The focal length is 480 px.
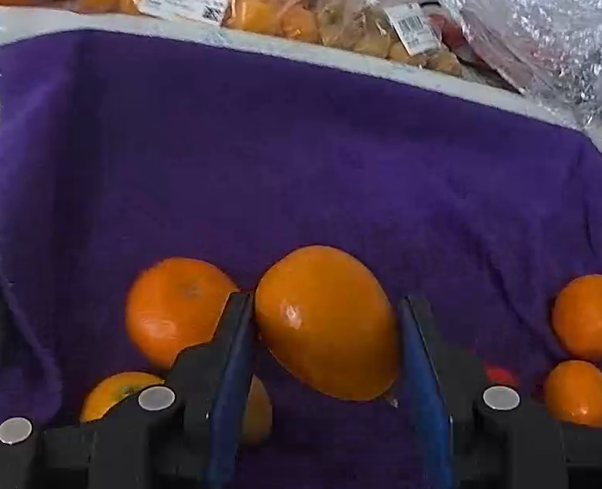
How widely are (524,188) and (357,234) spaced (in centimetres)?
12.2

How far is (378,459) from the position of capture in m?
0.16

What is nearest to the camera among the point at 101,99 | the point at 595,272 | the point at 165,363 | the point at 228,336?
the point at 228,336

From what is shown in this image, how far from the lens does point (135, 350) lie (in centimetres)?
16.0

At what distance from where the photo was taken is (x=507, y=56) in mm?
294

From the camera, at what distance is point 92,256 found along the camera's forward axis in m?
0.18

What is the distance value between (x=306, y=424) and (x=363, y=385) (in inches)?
2.32

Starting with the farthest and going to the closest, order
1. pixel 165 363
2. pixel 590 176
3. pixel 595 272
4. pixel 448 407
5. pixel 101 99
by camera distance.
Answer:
pixel 590 176, pixel 595 272, pixel 101 99, pixel 165 363, pixel 448 407

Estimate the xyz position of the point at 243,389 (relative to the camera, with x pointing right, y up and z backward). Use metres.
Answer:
(-0.013, -0.032, -0.101)

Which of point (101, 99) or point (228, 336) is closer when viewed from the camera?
point (228, 336)

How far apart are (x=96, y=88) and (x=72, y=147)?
0.120 ft

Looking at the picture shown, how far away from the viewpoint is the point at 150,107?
217 mm

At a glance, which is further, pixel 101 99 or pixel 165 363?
pixel 101 99

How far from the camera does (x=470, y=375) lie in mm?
88

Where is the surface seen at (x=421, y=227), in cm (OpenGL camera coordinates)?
(5.9, 0.8, -23.4)

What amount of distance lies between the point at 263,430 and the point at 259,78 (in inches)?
6.58

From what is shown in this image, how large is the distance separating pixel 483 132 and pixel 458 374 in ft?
0.72

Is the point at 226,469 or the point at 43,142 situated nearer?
the point at 226,469

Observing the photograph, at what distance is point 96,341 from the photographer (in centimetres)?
15.7

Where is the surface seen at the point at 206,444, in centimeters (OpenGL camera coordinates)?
(-1.6, -3.4, -7.6)

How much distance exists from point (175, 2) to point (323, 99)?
117 millimetres

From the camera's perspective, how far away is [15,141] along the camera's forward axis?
0.16 metres

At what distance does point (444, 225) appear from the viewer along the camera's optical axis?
0.24 metres
